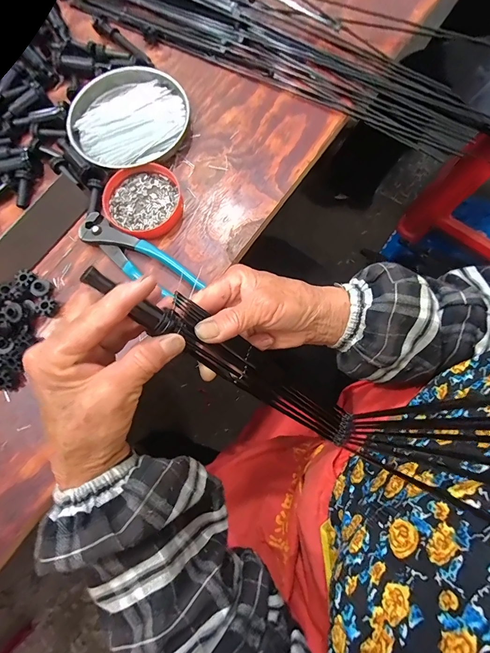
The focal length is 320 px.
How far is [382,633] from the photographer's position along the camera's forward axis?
172mm

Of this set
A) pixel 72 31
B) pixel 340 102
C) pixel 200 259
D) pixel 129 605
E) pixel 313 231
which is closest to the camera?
pixel 129 605

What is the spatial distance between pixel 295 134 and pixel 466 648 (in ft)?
1.38

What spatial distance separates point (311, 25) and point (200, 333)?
1.332 ft

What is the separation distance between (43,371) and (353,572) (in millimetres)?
229

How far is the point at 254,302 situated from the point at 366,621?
8.15 inches

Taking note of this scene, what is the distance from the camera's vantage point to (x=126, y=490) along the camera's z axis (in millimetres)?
212

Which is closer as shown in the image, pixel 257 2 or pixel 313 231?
pixel 257 2

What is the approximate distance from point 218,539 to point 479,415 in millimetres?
215

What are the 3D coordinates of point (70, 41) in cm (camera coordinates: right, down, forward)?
(-21.4, -34.9, 39.8)

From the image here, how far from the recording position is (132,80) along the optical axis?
39.0cm

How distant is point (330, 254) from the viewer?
1203mm

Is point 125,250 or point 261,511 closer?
point 125,250

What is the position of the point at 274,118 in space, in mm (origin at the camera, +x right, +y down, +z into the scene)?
(34, -241, 375)

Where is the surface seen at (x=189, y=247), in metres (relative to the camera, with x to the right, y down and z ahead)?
(-0.058, -0.083, 0.339)

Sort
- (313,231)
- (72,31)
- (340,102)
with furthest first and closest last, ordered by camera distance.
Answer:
(313,231), (72,31), (340,102)

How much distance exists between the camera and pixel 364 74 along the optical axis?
0.38 m

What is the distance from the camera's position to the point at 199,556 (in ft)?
0.80

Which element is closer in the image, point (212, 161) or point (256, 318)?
point (256, 318)

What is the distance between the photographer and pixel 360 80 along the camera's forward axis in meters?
0.38

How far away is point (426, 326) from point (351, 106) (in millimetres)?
271

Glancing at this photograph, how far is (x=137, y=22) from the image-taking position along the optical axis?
1.346 ft

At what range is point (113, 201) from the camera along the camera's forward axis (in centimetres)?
34.8
